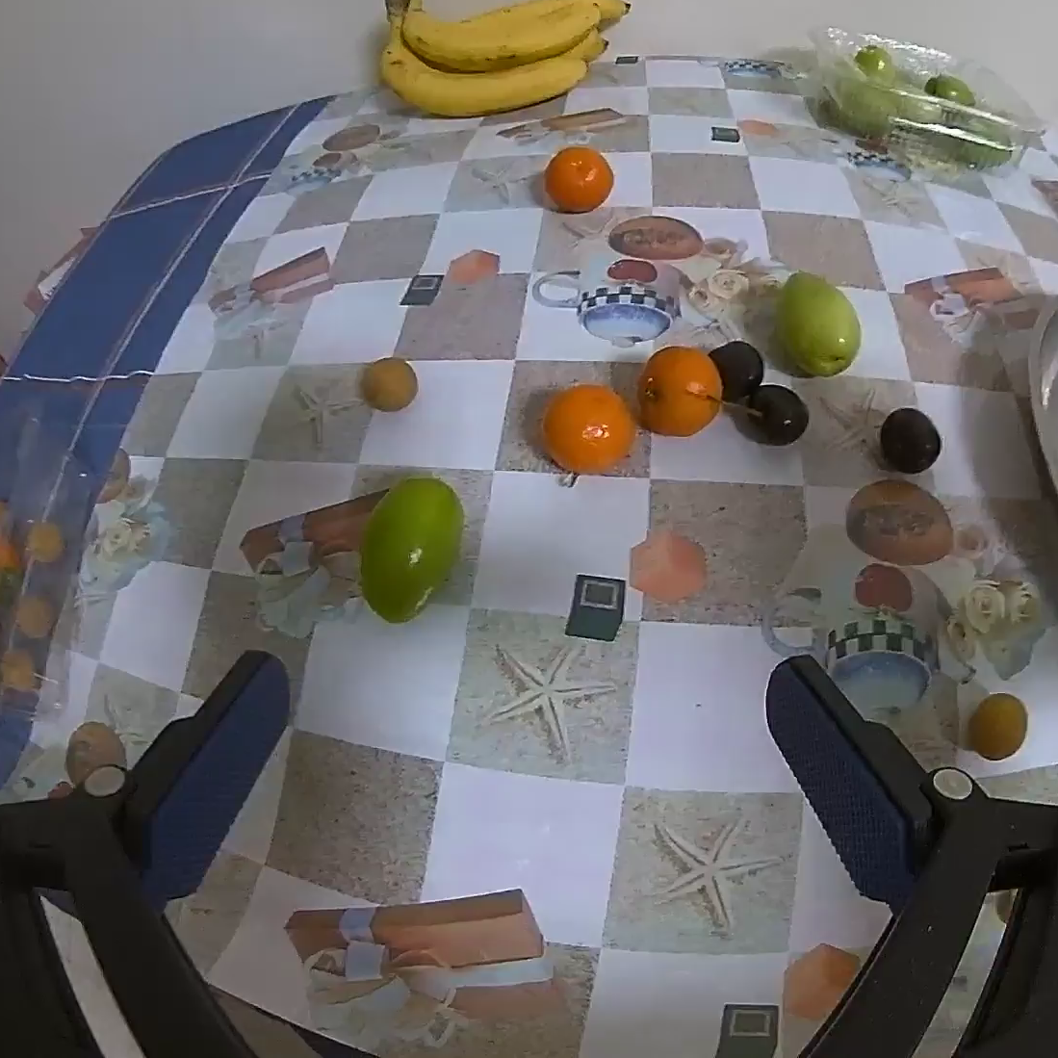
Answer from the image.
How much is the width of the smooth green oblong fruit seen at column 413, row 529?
approx. 0.036 metres
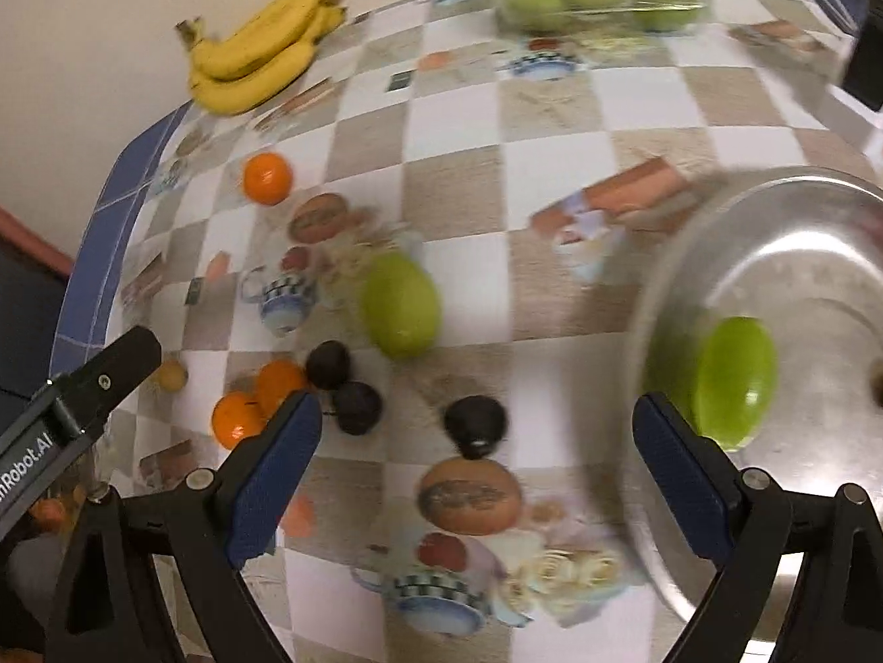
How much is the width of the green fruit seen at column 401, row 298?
approx. 0.038 metres
